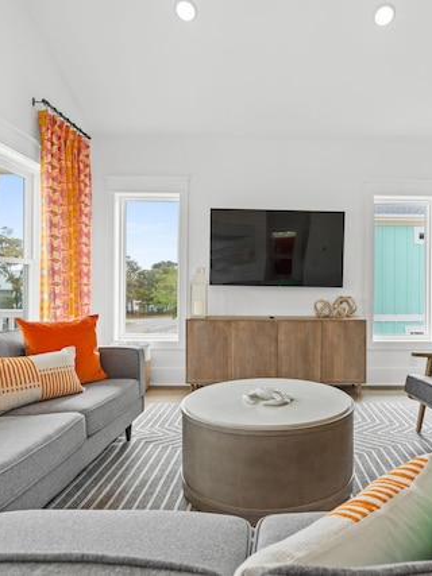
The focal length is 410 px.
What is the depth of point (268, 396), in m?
2.097
